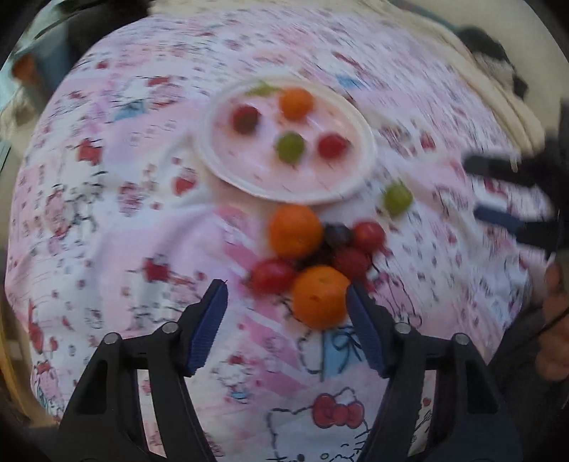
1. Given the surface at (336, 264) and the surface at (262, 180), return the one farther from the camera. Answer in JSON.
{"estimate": "surface at (262, 180)"}
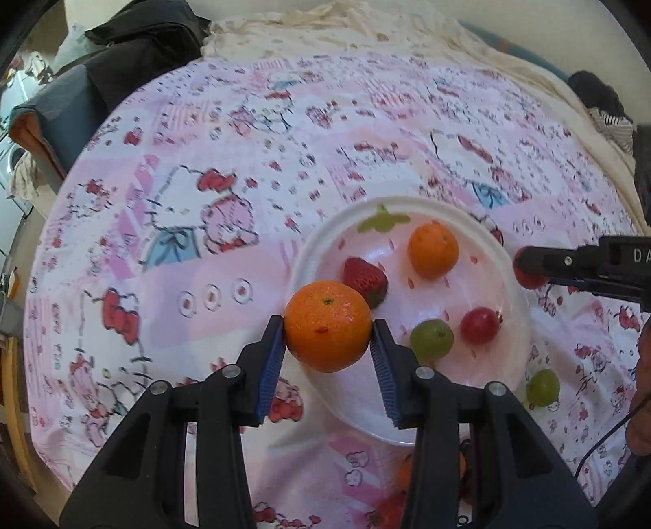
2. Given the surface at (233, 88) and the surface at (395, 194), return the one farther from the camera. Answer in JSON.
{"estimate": "surface at (233, 88)"}
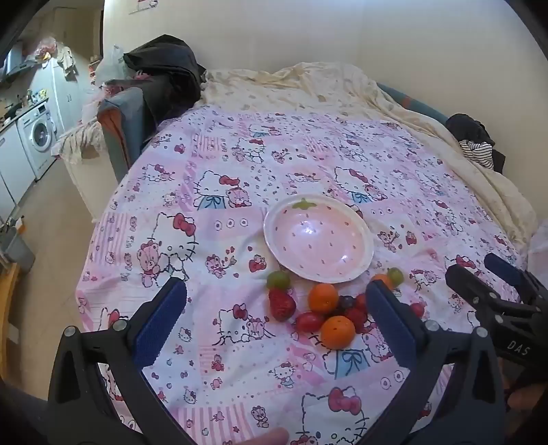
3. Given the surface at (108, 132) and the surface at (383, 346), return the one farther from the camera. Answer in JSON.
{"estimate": "surface at (108, 132)"}
